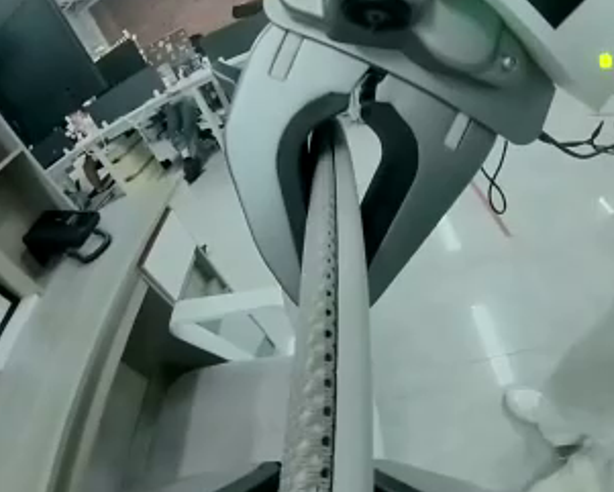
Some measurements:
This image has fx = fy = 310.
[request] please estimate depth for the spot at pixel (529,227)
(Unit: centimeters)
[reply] 116 centimeters.
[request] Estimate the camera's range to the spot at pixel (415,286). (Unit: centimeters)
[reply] 114 centimeters.
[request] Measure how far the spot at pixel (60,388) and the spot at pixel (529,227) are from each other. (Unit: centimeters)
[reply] 157 centimeters.
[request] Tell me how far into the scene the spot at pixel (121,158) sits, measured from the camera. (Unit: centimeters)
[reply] 285 centimeters.
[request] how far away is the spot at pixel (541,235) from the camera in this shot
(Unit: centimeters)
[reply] 110 centimeters.
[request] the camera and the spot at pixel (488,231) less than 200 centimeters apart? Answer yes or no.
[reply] Yes.
